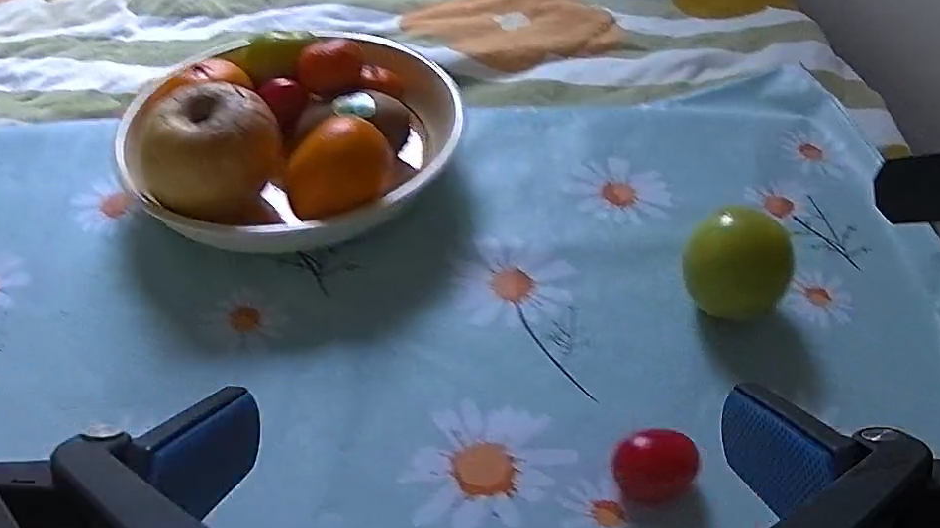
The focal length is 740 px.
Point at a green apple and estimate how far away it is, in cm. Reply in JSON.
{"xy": [740, 251], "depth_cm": 32.4}
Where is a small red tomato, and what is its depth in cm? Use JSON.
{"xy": [658, 462], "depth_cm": 26.4}
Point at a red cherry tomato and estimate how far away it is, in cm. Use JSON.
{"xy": [290, 91], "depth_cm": 40.6}
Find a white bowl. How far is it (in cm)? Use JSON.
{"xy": [432, 100], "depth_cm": 43.8}
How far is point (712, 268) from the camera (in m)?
0.33
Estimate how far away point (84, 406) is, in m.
0.28
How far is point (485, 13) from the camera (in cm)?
97.0
